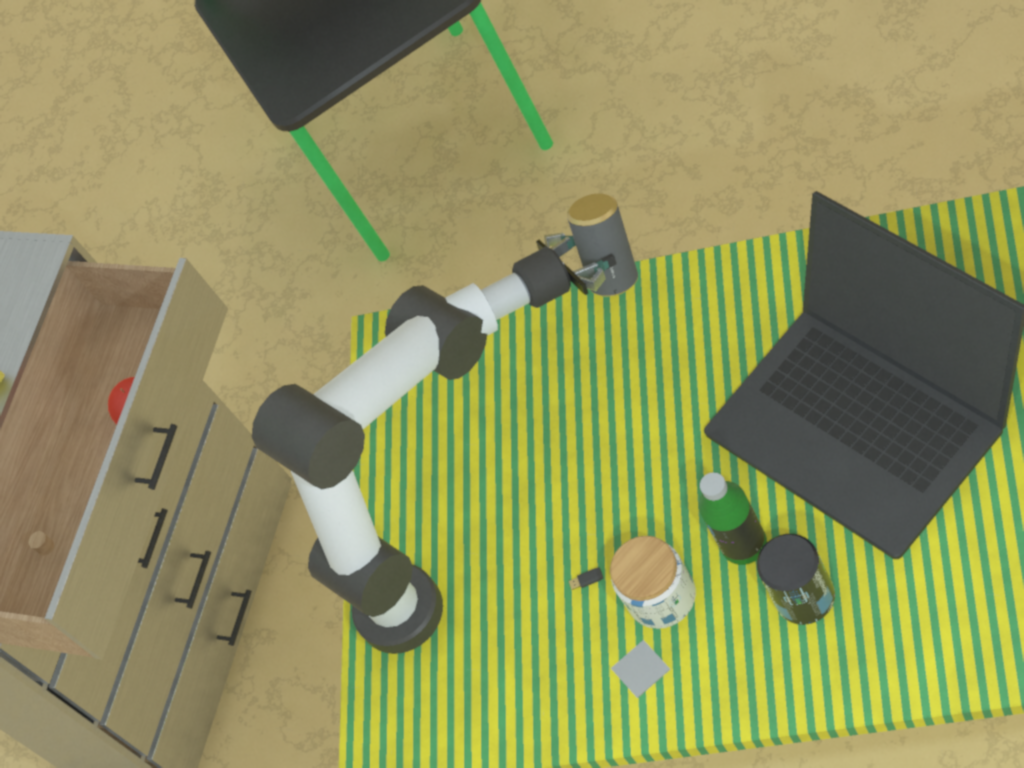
shallower of the spot at pixel (314, 650) and the bottle @ (731, 519): The bottle @ (731, 519).
the laptop @ (877, 382) or the spot at pixel (378, 302) nearer camera: The laptop @ (877, 382).
camera proximity the spot at pixel (303, 565) vs the spot at pixel (814, 271): The spot at pixel (814, 271).
the USB stick @ (587, 578) vs the spot at pixel (470, 69) farther: The spot at pixel (470, 69).
range to the spot at pixel (990, 365): 2.52 m.
camera range to the tile @ (640, 669): 2.57 m.
distance from camera to the spot at pixel (787, 219): 3.79 m.
